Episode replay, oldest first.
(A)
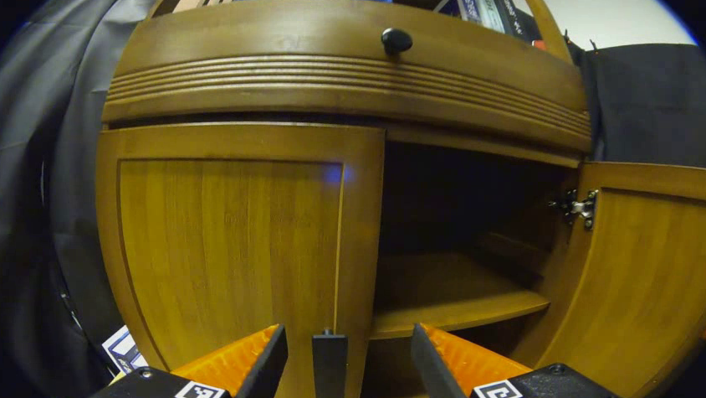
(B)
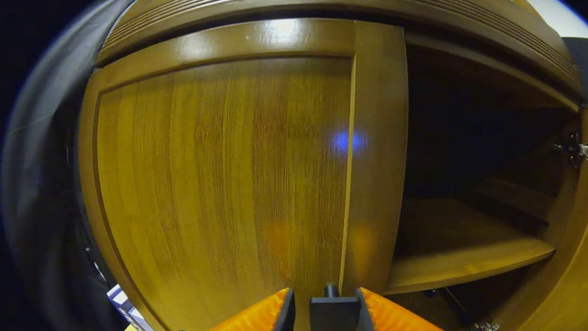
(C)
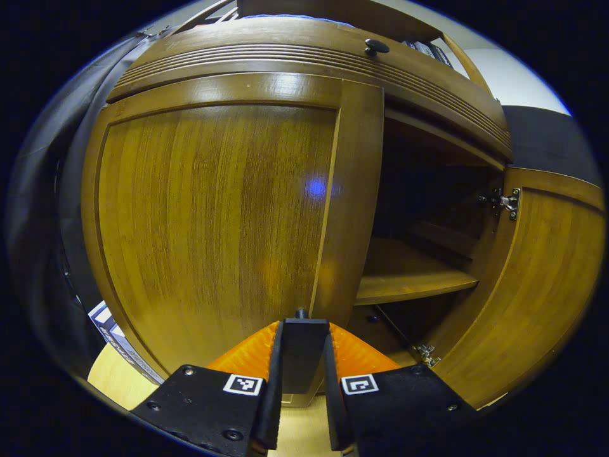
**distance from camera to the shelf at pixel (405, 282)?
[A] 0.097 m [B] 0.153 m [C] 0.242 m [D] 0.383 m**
[C] 0.242 m

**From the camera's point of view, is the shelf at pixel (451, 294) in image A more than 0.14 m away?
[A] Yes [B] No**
[A] Yes

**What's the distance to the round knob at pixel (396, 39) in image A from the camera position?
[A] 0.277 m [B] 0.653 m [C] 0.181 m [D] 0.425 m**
[C] 0.181 m

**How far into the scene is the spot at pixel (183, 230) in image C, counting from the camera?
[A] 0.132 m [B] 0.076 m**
[A] 0.132 m

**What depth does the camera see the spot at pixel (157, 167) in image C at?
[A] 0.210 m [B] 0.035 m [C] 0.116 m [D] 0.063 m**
[C] 0.116 m

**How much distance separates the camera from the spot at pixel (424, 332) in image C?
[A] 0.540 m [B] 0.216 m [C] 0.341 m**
[C] 0.341 m

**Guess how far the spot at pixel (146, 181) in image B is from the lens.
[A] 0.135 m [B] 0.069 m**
[A] 0.135 m

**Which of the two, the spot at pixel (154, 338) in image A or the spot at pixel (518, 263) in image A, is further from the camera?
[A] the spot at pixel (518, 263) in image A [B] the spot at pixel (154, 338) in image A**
[A] the spot at pixel (518, 263) in image A

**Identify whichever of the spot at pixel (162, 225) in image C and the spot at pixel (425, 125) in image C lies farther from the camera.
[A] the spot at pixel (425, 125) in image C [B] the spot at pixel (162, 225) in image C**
[A] the spot at pixel (425, 125) in image C

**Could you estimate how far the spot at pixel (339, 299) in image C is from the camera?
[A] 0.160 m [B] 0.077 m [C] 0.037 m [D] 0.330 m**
[A] 0.160 m

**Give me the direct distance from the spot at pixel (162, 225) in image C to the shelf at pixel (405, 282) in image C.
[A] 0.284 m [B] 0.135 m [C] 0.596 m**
[A] 0.284 m

